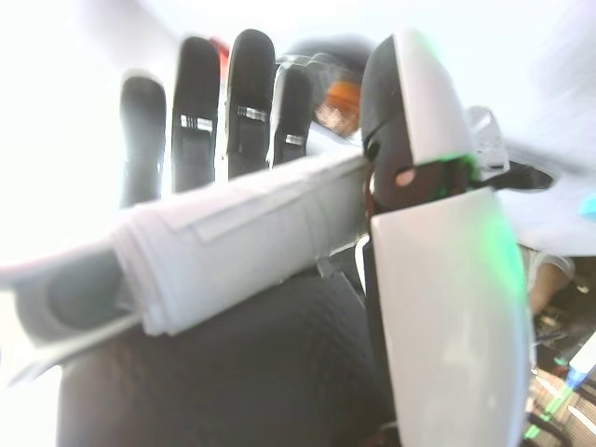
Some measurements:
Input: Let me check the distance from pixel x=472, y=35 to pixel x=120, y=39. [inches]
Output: They're about 12.9 inches apart.
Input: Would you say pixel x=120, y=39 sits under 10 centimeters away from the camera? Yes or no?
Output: No.
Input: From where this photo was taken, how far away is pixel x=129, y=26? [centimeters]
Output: 28.8 centimeters, roughly.
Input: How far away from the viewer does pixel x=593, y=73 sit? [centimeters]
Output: Roughly 15.0 centimeters.
